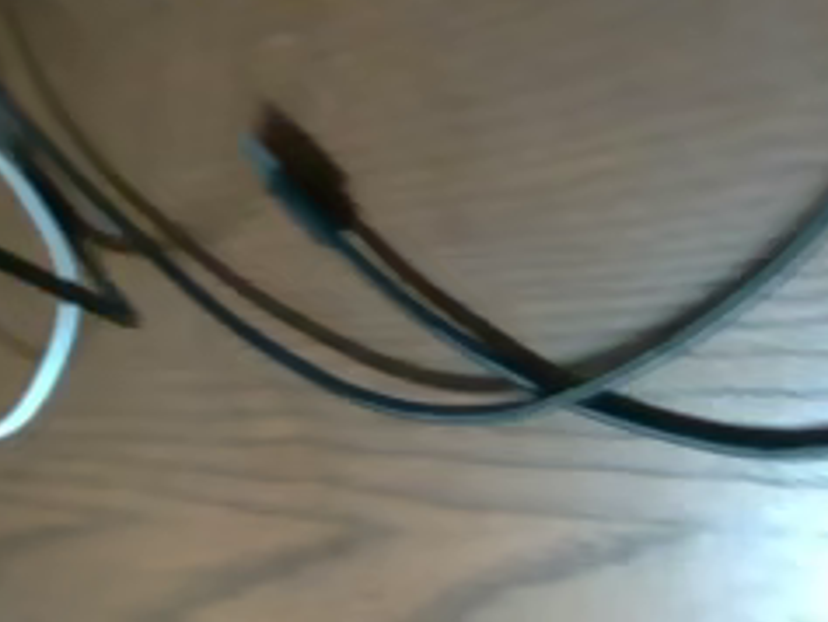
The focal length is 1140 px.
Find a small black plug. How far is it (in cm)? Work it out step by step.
Pixel: (305, 179)
Edges: (258, 127), (348, 229)
Span in the image = √((348 − 258)² + (229 − 127)²) = 136 px
True span ≈ 3.5 cm
Distance from the camera = focal length × true span ÷ span in the image = 1140 × 3.5 ÷ 136 = 29.3 cm
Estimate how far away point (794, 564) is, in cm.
23.8
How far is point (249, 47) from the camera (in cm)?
28.0
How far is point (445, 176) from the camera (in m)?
0.259
